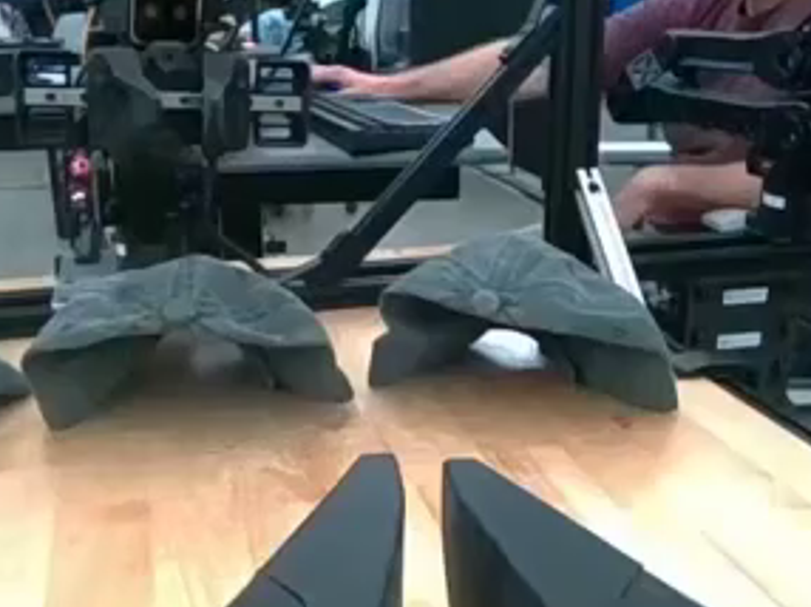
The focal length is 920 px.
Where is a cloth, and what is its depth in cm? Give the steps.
Position in the image: (514, 285)
Opposite edges: (382, 302), (656, 328)
Apparent size = sqrt((656 - 382)^2 + (328 - 302)^2) = 275 px
True size ≈ 16.5 cm
Depth = focal length * true size / apparent size = 920 * 16.5 / 275 = 55.2 cm
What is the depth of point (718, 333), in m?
0.843
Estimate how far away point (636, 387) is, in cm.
57.0
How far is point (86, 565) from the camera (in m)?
0.428
